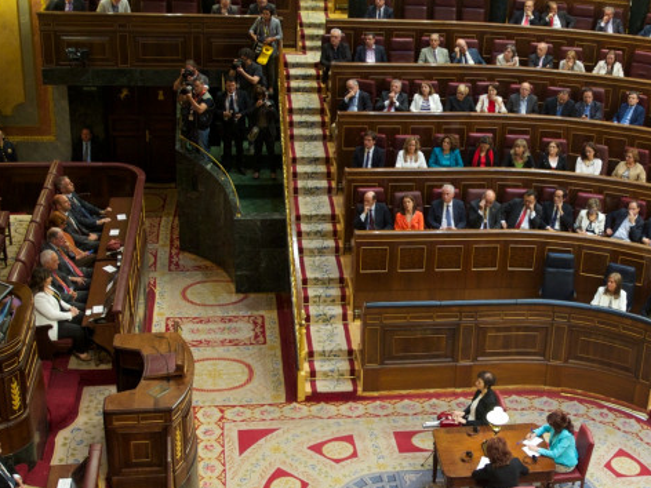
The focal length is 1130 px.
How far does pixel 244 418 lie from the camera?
11.0 m

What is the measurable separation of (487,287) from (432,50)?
3.98m

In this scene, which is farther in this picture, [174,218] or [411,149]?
[174,218]

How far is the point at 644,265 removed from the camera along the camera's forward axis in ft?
37.8

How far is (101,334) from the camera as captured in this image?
10.00 meters

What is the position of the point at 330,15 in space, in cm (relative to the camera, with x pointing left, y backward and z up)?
(-10, -1756, 348)

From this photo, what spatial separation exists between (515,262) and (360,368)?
2022mm

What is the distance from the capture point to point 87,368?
10012mm

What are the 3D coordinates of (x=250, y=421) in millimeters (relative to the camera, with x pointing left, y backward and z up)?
(696, -11002, -1692)

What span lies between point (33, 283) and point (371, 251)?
3301 millimetres

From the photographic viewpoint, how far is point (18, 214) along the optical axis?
13.9 meters

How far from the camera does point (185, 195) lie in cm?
1468

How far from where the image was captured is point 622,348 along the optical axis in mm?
11048

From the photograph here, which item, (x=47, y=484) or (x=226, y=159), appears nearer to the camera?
(x=47, y=484)

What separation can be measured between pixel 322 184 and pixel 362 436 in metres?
3.75

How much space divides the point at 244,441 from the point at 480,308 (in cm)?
263

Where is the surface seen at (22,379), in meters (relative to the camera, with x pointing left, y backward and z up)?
(2.13, -8.50, -0.98)

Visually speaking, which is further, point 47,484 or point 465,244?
point 465,244

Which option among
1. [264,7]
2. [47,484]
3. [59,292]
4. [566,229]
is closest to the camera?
[47,484]

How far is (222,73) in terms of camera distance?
15.4m

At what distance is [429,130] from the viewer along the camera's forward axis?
13.3 m

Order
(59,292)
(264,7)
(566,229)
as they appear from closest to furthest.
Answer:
(59,292), (566,229), (264,7)

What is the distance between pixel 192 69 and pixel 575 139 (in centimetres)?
476
